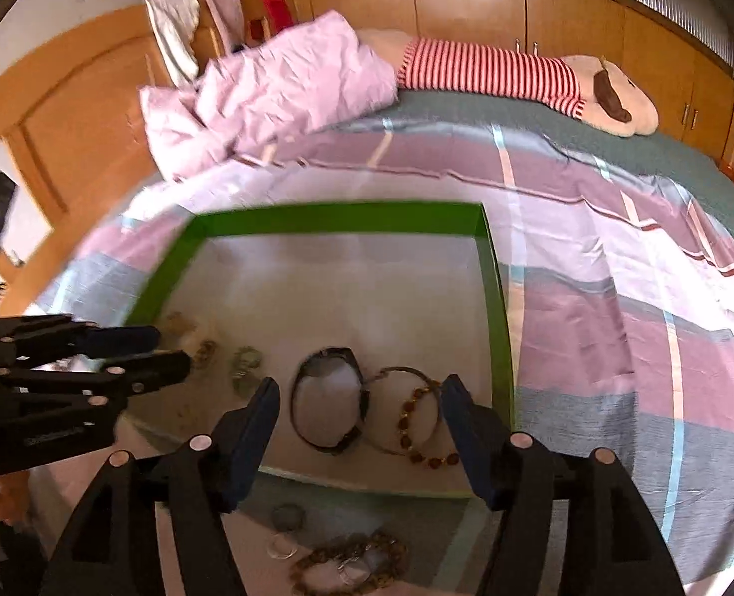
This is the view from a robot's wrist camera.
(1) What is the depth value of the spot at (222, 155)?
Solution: Approximately 18.6 inches.
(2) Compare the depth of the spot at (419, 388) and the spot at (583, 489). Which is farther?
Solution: The spot at (419, 388).
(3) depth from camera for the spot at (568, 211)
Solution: Approximately 12.7 inches.
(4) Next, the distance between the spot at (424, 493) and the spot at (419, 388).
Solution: Approximately 2.9 inches.
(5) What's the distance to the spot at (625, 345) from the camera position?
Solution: Approximately 7.2 inches.
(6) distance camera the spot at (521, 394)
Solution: Approximately 7.8 inches.
